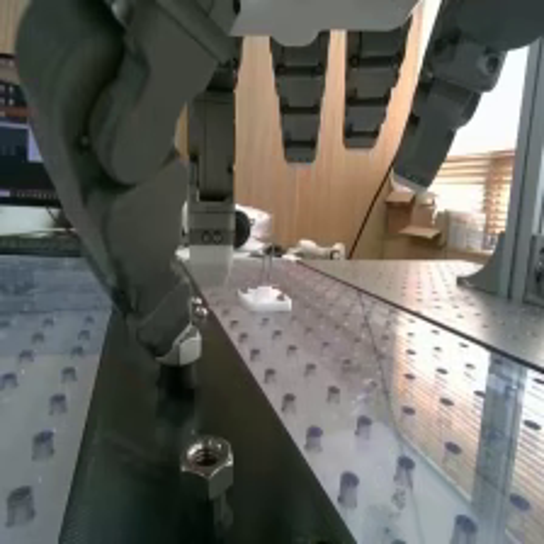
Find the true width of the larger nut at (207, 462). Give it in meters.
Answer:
0.012 m.
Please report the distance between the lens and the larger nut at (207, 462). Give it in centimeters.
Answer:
8.8 cm.
